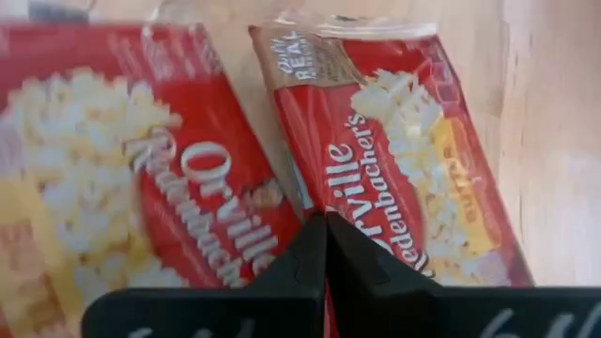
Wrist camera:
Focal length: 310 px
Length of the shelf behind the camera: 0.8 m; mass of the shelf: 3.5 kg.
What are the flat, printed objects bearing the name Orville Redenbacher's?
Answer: They are packets of Orville Redenbacher's popcorn.
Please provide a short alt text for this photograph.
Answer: Two packets lie side by side on a pale surface, with part of a dark gripper in the foreground.
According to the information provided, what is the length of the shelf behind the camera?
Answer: The shelf behind the camera is 0.8 m long.
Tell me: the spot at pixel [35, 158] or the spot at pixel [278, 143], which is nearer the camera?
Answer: The spot at pixel [35, 158]
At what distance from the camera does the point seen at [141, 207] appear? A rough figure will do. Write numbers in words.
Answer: Four inches
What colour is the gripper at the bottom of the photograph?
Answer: Black.
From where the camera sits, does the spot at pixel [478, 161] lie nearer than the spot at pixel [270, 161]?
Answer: No
